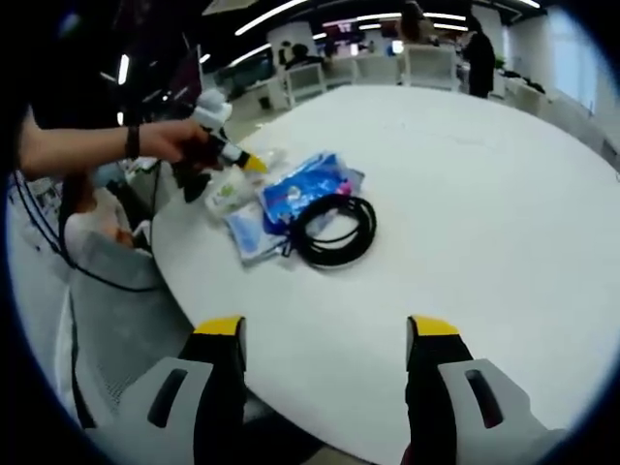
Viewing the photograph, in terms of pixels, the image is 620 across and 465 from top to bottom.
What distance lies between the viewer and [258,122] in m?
3.365

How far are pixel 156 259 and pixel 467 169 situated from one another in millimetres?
626

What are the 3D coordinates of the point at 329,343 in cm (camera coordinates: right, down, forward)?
(1.0, 11.0, 17.1)

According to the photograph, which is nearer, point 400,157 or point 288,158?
point 400,157

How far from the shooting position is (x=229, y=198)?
0.306m

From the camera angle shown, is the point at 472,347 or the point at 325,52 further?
the point at 325,52

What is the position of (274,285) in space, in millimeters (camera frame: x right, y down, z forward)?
(-53, 68, 230)

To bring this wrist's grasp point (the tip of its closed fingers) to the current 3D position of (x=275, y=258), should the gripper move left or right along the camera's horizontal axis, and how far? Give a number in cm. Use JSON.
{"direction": "left", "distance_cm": 6.8}

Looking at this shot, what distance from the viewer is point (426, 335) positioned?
76 millimetres

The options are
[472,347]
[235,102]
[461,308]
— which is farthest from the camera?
[235,102]

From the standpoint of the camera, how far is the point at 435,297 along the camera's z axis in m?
0.173

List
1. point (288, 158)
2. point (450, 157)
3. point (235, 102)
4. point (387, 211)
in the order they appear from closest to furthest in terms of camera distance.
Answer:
point (387, 211)
point (450, 157)
point (288, 158)
point (235, 102)

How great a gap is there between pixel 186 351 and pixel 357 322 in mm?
155

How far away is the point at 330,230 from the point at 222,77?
196.79 inches

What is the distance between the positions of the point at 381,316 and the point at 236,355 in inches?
5.75

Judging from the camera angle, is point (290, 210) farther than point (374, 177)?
No

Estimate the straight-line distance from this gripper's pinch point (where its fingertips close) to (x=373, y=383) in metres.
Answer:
0.088

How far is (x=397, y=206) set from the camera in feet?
0.876

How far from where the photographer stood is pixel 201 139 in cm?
28.2

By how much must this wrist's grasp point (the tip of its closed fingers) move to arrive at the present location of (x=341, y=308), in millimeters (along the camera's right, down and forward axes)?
(11, 26, 66)

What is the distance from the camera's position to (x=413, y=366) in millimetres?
70

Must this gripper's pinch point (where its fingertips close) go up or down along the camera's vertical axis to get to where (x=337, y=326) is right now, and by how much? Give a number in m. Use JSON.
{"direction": "down", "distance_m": 0.041}

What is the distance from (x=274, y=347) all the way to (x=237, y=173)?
0.872 ft

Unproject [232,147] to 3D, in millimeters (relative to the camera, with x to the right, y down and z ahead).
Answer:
(-151, -137, 312)

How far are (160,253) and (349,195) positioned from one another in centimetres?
39.1

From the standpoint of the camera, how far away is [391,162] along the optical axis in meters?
0.342

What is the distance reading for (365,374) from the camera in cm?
14.3
